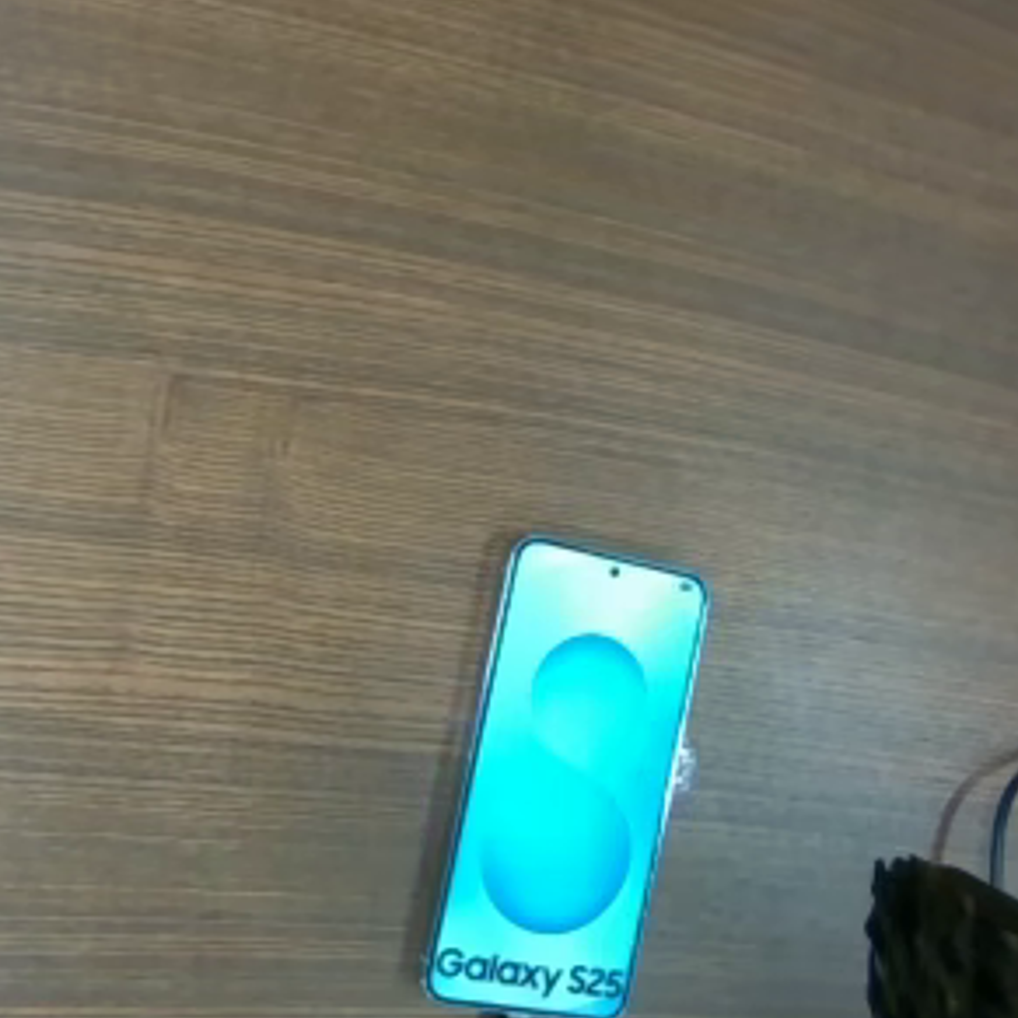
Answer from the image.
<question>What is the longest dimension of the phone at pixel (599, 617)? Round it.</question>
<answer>15 centimetres</answer>
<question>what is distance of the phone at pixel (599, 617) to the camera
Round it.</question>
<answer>36 centimetres</answer>
